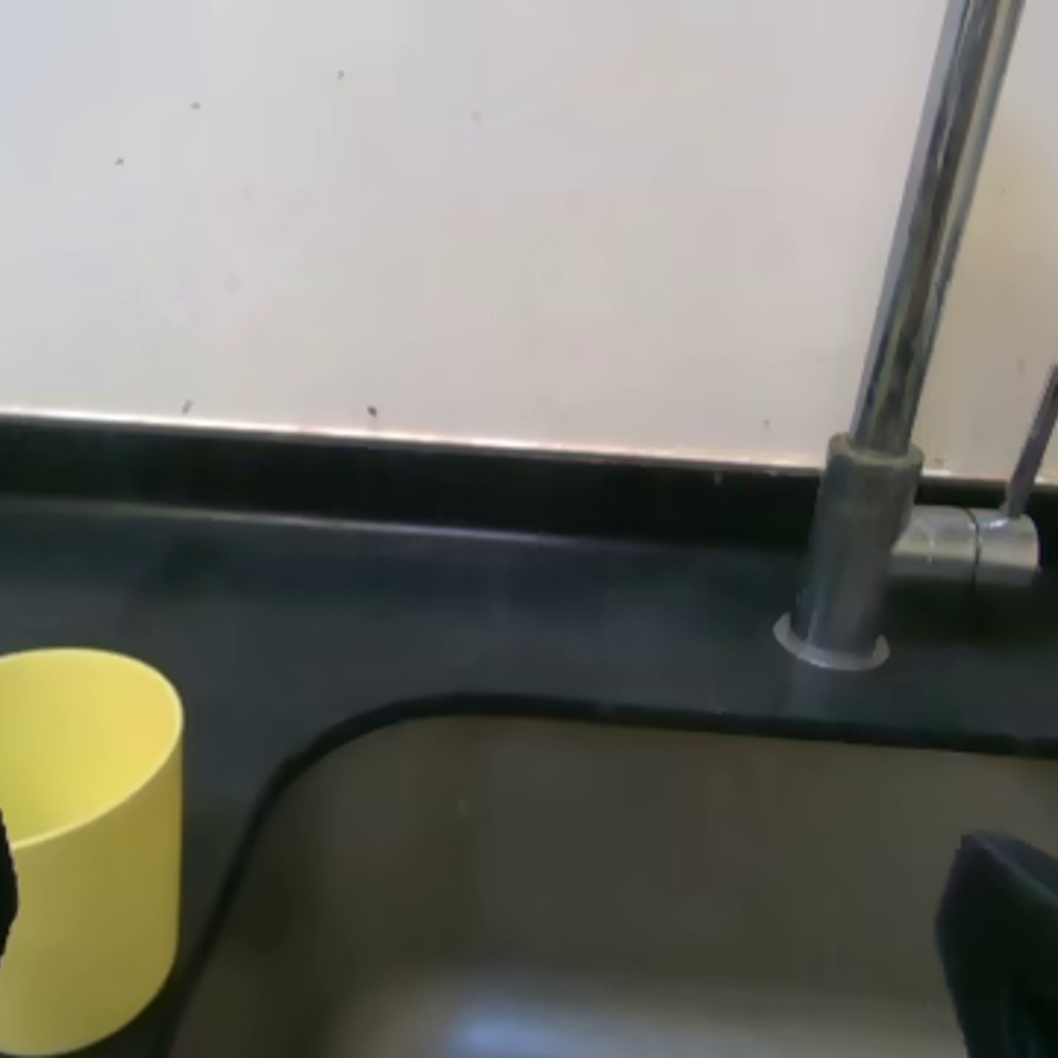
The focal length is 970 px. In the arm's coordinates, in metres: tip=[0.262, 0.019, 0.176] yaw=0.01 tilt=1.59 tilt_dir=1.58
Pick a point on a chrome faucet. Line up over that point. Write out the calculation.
Chrome faucet: at (909, 324)
Spot straight below the gripper: below the image
Gap right in the image ≈ 0.152 m
Gap up in the image ≈ 0.281 m
Image right, in the arm's axes = (cos(yaw), sin(yaw)) = (cos(0.01), sin(0.01)) = (1.000, 0.010)
Image up, in the arm's axes = (-sin(yaw), cos(yaw)) = (-0.010, 1.000)
Move = gap right × image right + gap up × image up = 0.152 × (1.000, 0.010) + 0.281 × (-0.010, 1.000) = (0.149, 0.283) m
Target = tip + move = (0.262, 0.019) + (0.149, 0.283) = (0.411, 0.302) m
Length of the move = √(0.149² + 0.283²) = 0.320 m
Lined up before moving (within 0.02 m)? 0.320 ≥ 0.02, so no
